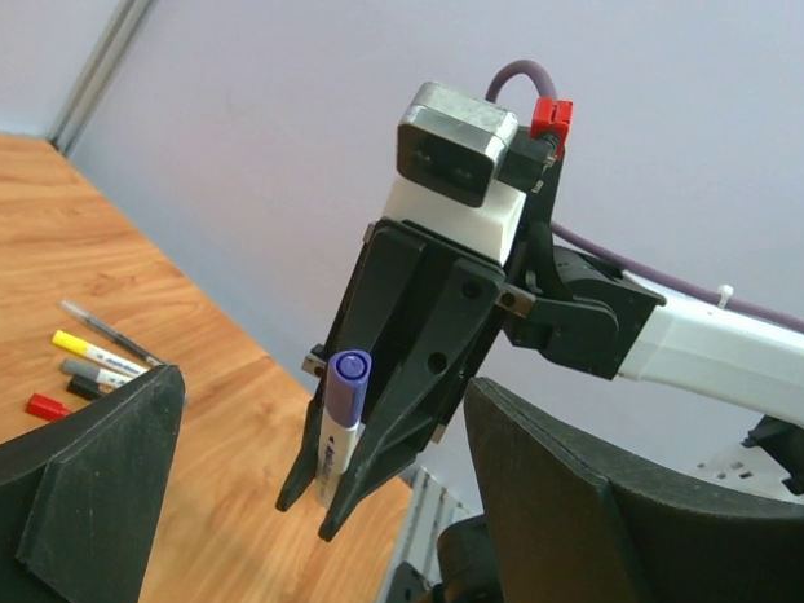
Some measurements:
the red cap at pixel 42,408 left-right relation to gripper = Left.
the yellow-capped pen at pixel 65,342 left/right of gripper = Left.
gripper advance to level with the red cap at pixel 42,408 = 13.4 cm.
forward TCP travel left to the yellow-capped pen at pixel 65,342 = 21.7 cm.
